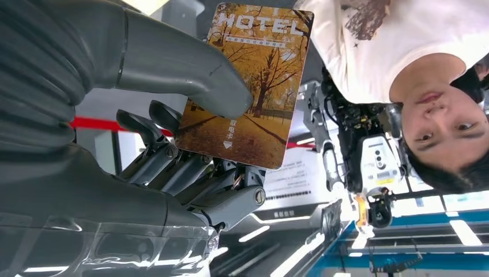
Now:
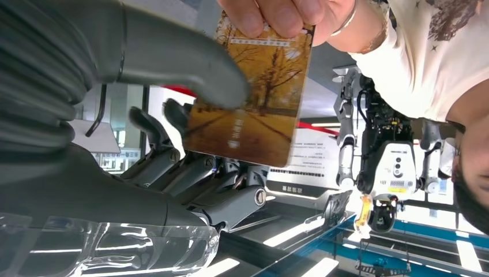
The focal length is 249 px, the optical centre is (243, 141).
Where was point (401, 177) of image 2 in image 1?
[385, 168]
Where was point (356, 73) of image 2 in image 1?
[316, 84]
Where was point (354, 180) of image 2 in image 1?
[343, 182]
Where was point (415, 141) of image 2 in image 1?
[386, 133]
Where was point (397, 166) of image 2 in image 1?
[378, 158]
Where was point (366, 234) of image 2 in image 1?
[370, 232]
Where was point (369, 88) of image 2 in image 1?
[332, 94]
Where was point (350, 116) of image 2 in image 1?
[322, 124]
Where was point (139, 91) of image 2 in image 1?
[109, 150]
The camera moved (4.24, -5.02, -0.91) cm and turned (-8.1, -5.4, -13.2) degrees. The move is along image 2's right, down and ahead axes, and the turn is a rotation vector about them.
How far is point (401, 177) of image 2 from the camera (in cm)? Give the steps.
In image 1: (385, 168)
Lens distortion: small
With the camera's turn undone = (385, 168) rotated by (8.1, 5.4, 13.2) degrees = (409, 169)
Parallax in x = 409 - 401 = 8 px, too small to triangulate
Depth ~ 161.3 cm
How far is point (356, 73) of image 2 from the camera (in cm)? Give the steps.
In image 1: (316, 84)
Lens distortion: small
With the camera's turn undone = (316, 84) rotated by (8.1, 5.4, 13.2) degrees = (362, 66)
Parallax in y = 66 - 73 = -7 px, too small to triangulate
Depth ~ 181.3 cm
